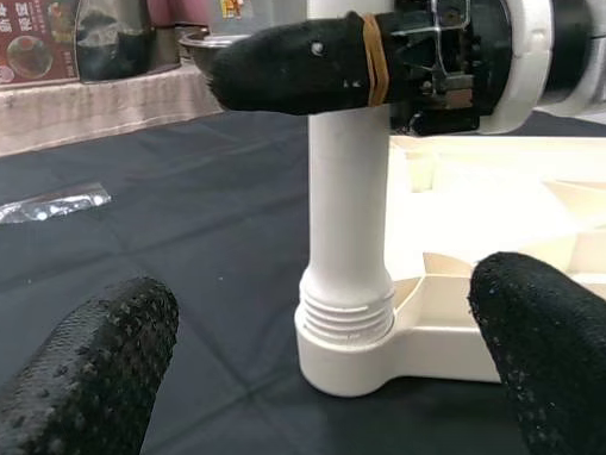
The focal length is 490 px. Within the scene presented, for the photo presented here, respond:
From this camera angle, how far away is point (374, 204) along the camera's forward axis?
217mm

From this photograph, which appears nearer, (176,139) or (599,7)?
(599,7)

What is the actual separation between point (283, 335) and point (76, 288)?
15.5cm

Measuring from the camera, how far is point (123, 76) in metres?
1.10

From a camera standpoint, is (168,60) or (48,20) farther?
(168,60)

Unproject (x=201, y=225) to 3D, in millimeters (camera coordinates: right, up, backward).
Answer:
(-87, 2, -419)

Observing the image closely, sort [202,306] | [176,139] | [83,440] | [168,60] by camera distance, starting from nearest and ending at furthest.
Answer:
[83,440]
[202,306]
[176,139]
[168,60]

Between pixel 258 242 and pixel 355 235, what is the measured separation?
0.596ft

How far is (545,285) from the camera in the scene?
0.267ft

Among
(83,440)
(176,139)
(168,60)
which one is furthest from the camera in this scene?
(168,60)

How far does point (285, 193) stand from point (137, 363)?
1.334 ft

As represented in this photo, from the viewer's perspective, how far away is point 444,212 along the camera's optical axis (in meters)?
0.41

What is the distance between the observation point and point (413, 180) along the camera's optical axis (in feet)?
1.48

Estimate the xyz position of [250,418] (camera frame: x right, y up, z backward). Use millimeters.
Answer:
(-26, -95, -236)

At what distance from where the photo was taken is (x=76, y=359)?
2.55 inches

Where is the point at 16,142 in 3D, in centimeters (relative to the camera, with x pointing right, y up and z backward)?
(-60.1, 17.9, -101.1)

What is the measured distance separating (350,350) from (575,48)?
15.7 centimetres

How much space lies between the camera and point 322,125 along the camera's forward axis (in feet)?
0.66

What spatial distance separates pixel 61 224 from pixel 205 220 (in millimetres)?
127

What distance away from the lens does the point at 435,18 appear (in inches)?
6.87

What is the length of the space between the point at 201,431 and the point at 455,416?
4.91 inches

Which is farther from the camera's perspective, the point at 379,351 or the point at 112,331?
the point at 379,351

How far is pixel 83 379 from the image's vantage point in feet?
0.21
